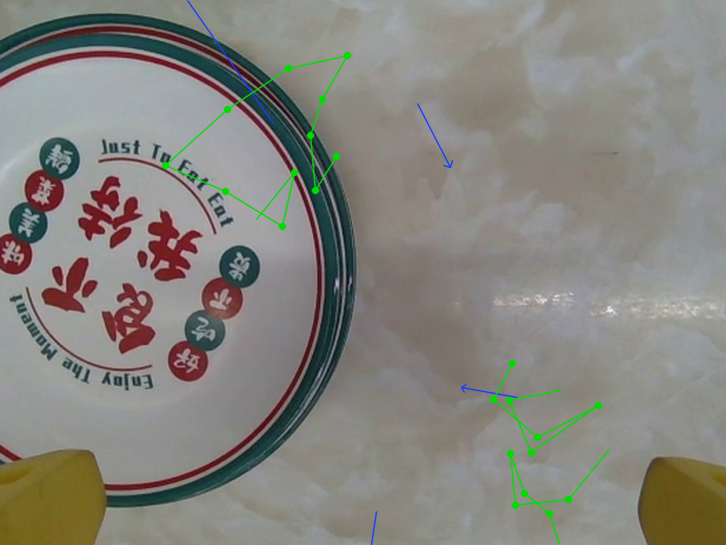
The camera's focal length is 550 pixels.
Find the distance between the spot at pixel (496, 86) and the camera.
~233 millimetres
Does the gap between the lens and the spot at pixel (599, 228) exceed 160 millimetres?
Yes
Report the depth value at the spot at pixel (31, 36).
~209 millimetres
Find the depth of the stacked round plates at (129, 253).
~218 millimetres
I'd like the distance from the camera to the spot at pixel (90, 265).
~220 millimetres
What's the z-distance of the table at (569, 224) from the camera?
~234 millimetres
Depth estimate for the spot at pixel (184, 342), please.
~219 millimetres
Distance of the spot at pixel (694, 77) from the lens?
~226 millimetres
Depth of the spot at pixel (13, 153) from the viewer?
~218 millimetres
